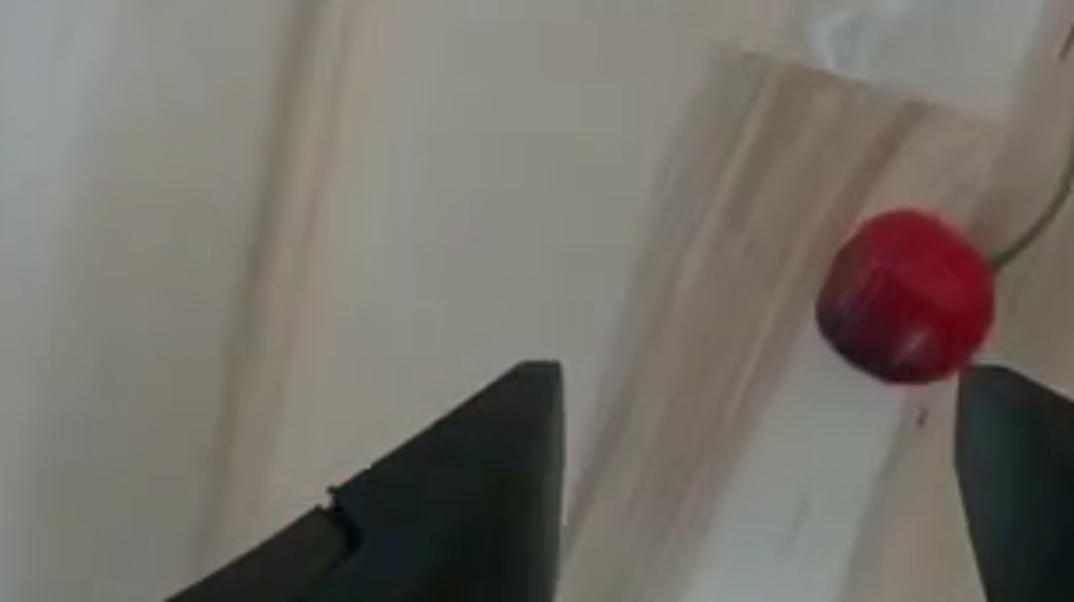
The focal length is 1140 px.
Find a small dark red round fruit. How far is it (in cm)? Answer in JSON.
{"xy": [904, 306], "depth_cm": 14.7}
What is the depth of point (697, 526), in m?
0.174
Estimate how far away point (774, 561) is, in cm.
17.4
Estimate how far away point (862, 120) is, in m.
0.159
